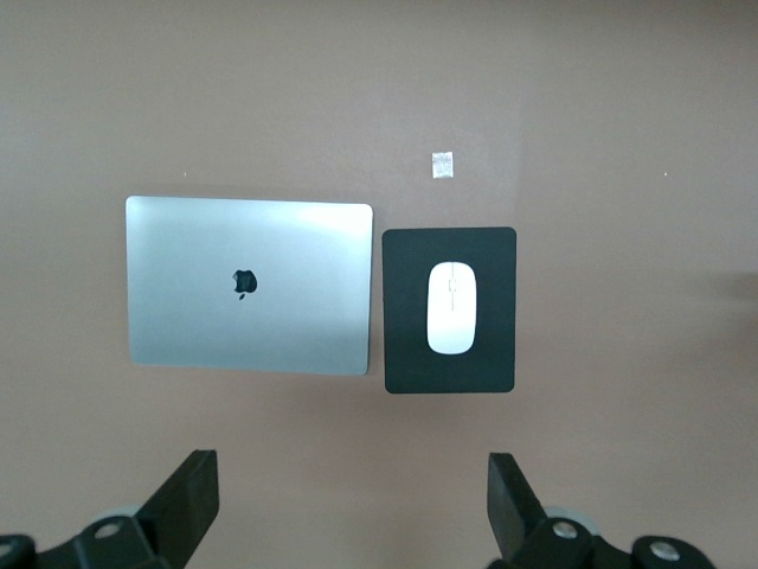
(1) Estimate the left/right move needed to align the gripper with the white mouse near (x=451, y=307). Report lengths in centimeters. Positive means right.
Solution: +9.5
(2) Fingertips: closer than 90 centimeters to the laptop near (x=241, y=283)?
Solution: yes
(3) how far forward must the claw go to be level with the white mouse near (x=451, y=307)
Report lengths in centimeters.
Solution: 40.7
